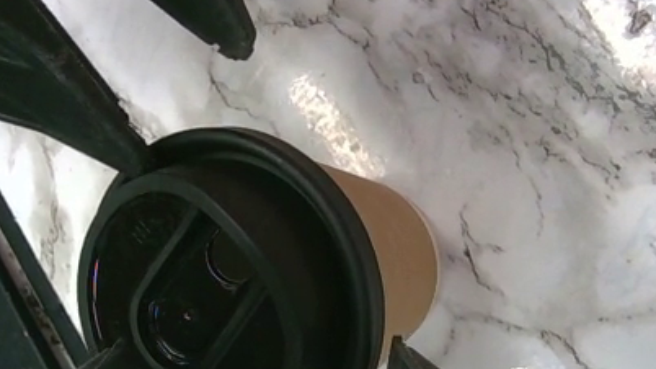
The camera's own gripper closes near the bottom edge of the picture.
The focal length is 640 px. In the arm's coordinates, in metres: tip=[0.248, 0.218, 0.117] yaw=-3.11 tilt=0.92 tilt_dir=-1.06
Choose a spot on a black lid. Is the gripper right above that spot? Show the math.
Black lid: pixel (227, 258)
Going straight down, the gripper lands at: (262, 362)
Offset right in the image ≈ -0.011 m
Offset up in the image ≈ 0.024 m
Image right, in the arm's axes = (cos(yaw), sin(yaw)) = (cos(-3.11), sin(-3.11)) = (-1.000, -0.032)
Image up, in the arm's axes = (-sin(yaw), cos(yaw)) = (0.032, -1.000)
Move = offset right × image right + offset up × image up = -0.011 × (-1.000, -0.032) + 0.024 × (0.032, -1.000) = (0.012, -0.024) m
Goal = tip + move = (0.248, 0.218) + (0.012, -0.024) = (0.260, 0.194) m
Length of the move = √(0.012² + (-0.024)²) = 0.027 m
Lined up (within 0.02 m)? 0.027 ≥ 0.02, so no
